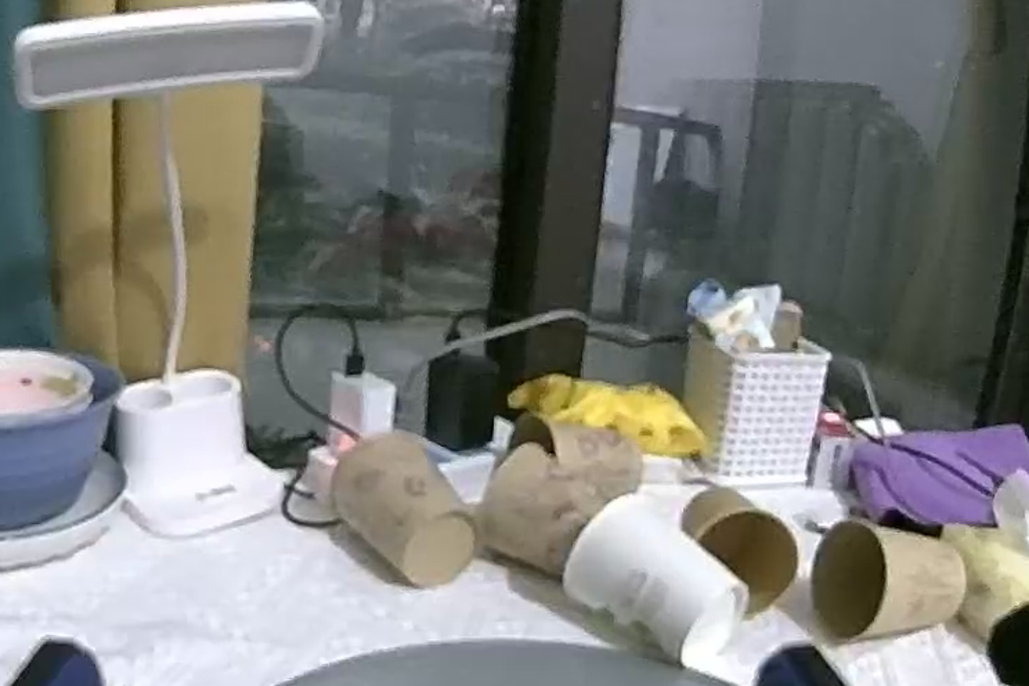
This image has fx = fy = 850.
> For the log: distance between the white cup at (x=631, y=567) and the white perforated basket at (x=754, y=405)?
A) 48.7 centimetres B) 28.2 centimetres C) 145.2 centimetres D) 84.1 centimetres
B)
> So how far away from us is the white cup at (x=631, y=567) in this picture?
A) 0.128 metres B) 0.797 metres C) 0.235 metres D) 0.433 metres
D)
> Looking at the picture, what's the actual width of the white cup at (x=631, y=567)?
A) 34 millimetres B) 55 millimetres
B)
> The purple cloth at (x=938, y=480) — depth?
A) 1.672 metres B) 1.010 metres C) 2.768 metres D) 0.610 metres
D)
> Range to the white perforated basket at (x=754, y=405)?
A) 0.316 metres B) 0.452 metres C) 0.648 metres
C)
